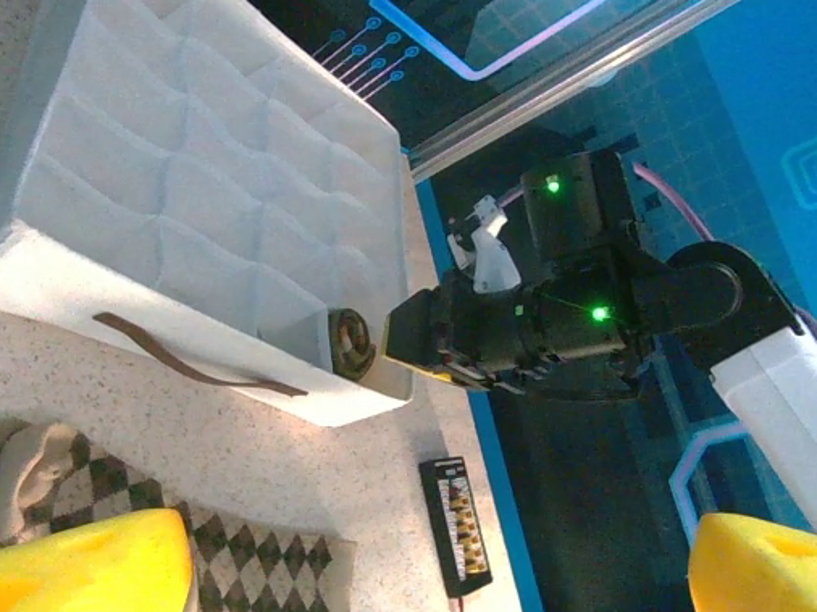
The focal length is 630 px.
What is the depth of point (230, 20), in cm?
54.1
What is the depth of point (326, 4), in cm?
66.0
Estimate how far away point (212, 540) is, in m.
0.449
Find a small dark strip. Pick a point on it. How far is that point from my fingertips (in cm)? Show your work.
Where the fingertips would meet: pixel (437, 546), depth: about 9.3 cm
Small dark strip: pixel (459, 523), depth: about 68.4 cm
Forward = object depth - fingertip depth = 68.4 - 9.3 = 59.1 cm
Right of the fingertips: about 3.1 cm
Down from the fingertips: about 19.3 cm
Distance = sqrt(forward^2 + right^2 + down^2) = sqrt(59.1^2 + 3.1^2 + 19.3^2) = 62.2 cm
